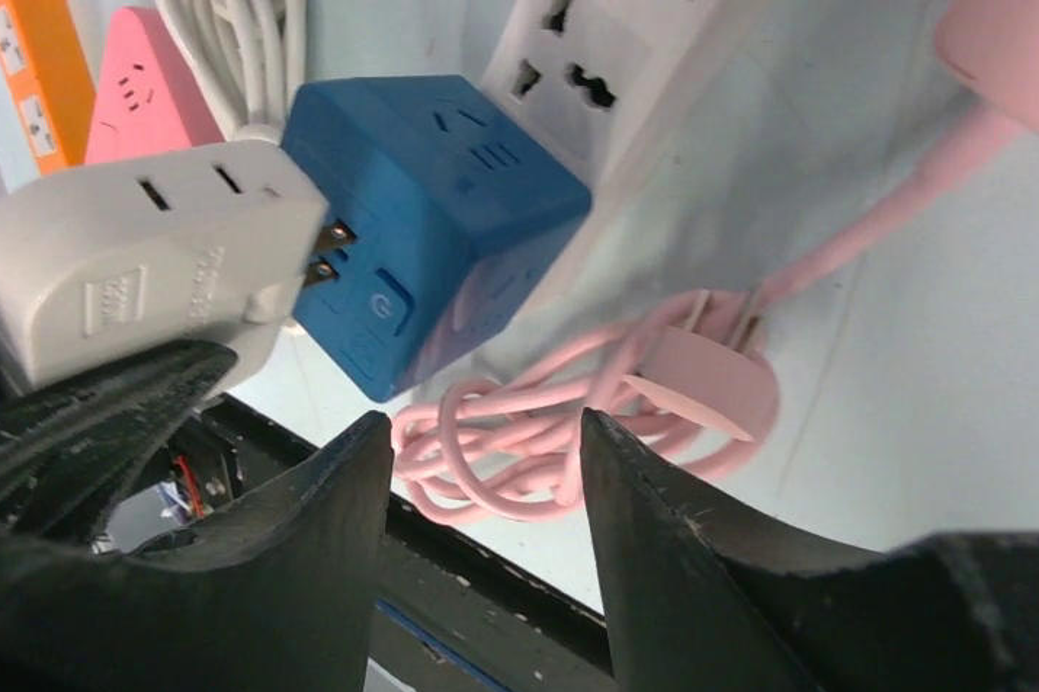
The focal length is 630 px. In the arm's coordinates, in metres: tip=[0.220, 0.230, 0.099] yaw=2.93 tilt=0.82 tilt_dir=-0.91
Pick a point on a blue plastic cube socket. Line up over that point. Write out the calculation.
Blue plastic cube socket: at (458, 202)
Spot straight below the gripper: (593, 359)
Gap right in the image: about -0.011 m
Gap up in the image: about 0.051 m
Image right, in the arm's axes = (cos(yaw), sin(yaw)) = (cos(2.93), sin(2.93)) = (-0.978, 0.210)
Image up, in the arm's axes = (-sin(yaw), cos(yaw)) = (-0.210, -0.978)
Move = gap right * image right + gap up * image up = -0.011 * (-0.978, 0.210) + 0.051 * (-0.210, -0.978) = (0.000, -0.052) m
New position = tip + move = (0.220, 0.230) + (0.000, -0.052) = (0.220, 0.178) m
Distance to move = sqrt(0.000^2 + (-0.052)^2) = 0.052 m
Already lined up (within 0.02 m)? 0.052 >= 0.02, so no
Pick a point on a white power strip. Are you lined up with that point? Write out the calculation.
White power strip: at (603, 66)
Spot straight below the gripper: (593, 359)
Gap right in the image: about -0.004 m
Gap up in the image: about 0.080 m
Image right, in the arm's axes = (cos(yaw), sin(yaw)) = (cos(2.93), sin(2.93)) = (-0.978, 0.210)
Image up, in the arm's axes = (-sin(yaw), cos(yaw)) = (-0.210, -0.978)
Move = gap right * image right + gap up * image up = -0.004 * (-0.978, 0.210) + 0.080 * (-0.210, -0.978) = (-0.013, -0.079) m
New position = tip + move = (0.220, 0.230) + (-0.013, -0.079) = (0.207, 0.151) m
Distance to move = sqrt((-0.013)^2 + (-0.079)^2) = 0.080 m
Lined up (within 0.02 m)? 0.080 >= 0.02, so no
